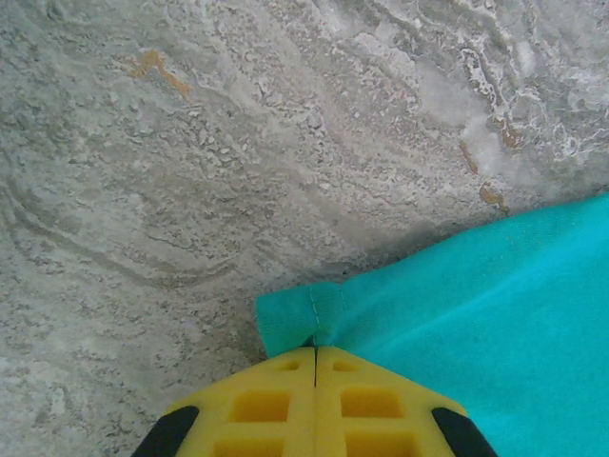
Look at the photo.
Check if the teal t-shirt at (495, 314) is closer to camera than the surface at (89, 67). True or false? -> False.
Depth reading at the surface at (591, 115) in centimetres? Leave out the unit. -> 12.0
How far does the surface at (456, 25) lie from the point of view of this shot in centimetres? Leave out the unit. -> 10.8
